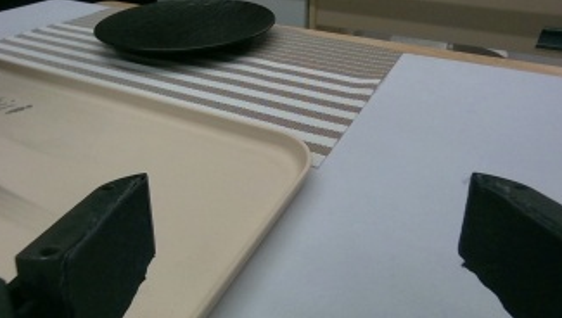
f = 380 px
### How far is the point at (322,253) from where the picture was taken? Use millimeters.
Roughly 188 mm.

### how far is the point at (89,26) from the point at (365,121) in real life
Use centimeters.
41.5 cm

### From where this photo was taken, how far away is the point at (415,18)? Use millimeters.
It's roughly 1361 mm from the lens.

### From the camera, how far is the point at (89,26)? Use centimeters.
50.4 cm or so.

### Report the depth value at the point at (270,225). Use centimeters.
About 19.2 cm from the camera.

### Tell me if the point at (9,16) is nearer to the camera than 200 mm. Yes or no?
No.

